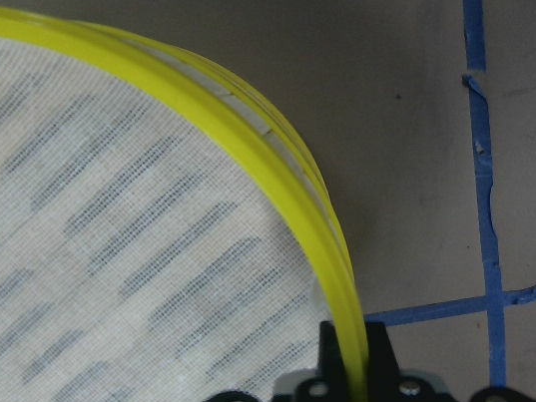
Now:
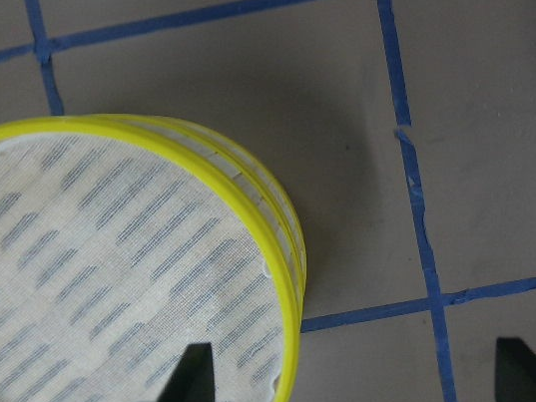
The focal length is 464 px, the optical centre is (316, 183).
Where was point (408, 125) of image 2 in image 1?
[482, 69]
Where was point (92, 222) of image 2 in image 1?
[29, 198]
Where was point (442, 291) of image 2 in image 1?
[504, 288]
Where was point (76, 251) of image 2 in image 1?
[3, 244]
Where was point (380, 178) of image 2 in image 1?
[439, 140]
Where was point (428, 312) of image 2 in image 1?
[484, 313]
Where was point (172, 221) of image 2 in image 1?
[161, 202]
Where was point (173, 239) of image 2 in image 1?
[162, 230]
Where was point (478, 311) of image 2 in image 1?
out of view
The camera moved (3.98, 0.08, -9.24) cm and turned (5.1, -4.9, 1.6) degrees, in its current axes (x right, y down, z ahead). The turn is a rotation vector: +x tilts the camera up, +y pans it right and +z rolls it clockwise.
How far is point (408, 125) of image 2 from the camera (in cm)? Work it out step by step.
Match in image 1: (482, 69)
Lens distortion: small
Without the rotation = (482, 69) rotated by (-5.1, 4.9, -1.6) degrees = (522, 104)
Parallax in x = 522 - 408 = 114 px
Pixels from centre = 522 - 316 = 206 px
Depth = (focal length · move right - pixels from centre · move ahead) / parallax = (464 · 3.98 - 206 · (-9.24)) / 114 = (1846.72 - (-1903.44)) / 114 = 3750.16 / 114 = 32.9 cm
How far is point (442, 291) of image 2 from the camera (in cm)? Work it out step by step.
Match in image 1: (504, 288)
Lens distortion: small
Without the rotation = (504, 288) rotated by (-5.1, 4.9, -1.6) degrees = (561, 331)
Parallax in x = 561 - 442 = 119 px
Pixels from centre = 561 - 316 = 245 px
Depth = (focal length · move right - pixels from centre · move ahead) / parallax = (464 · 3.98 - 245 · (-9.24)) / 119 = (1846.72 - (-2263.8)) / 119 = 4110.52 / 119 = 34.5 cm
